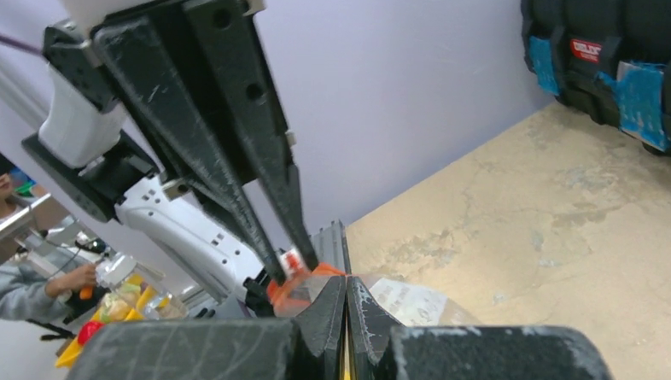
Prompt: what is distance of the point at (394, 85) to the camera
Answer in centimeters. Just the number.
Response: 66.9

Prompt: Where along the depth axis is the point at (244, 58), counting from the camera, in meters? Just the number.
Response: 0.161

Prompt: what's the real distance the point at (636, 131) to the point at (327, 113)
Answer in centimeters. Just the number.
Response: 46.2

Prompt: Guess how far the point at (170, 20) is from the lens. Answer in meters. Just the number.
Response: 0.153

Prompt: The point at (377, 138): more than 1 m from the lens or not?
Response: No.

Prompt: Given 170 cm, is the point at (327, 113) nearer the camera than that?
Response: Yes.

